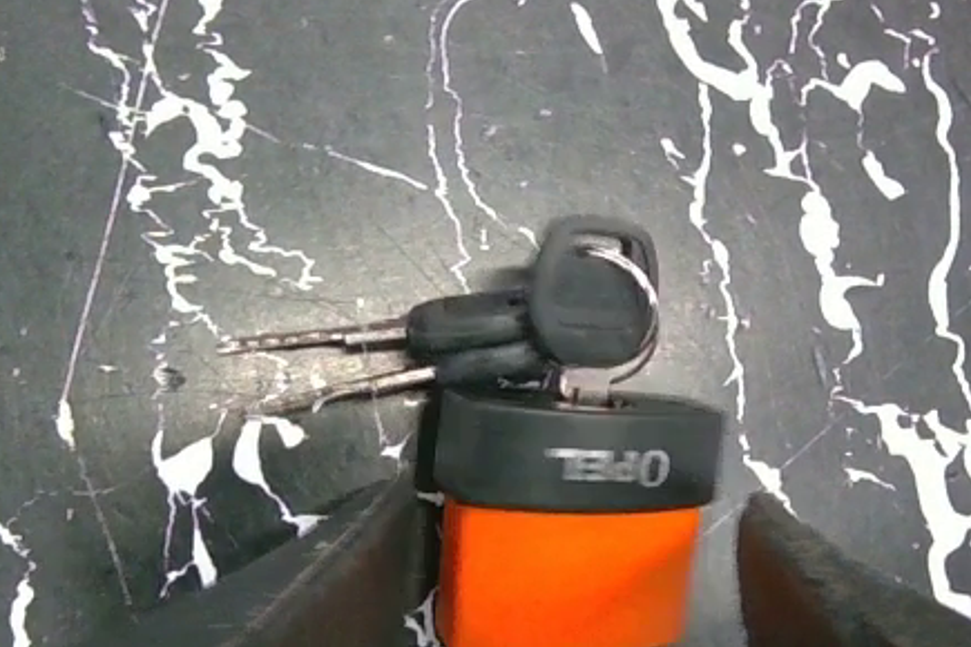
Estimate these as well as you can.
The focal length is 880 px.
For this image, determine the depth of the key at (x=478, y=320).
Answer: 145 millimeters.
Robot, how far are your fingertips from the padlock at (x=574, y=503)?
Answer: 14 millimeters.
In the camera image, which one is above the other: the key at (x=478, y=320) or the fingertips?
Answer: The key at (x=478, y=320).
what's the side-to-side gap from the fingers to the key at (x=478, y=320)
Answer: 15 millimeters left.
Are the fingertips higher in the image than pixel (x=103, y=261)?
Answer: No.
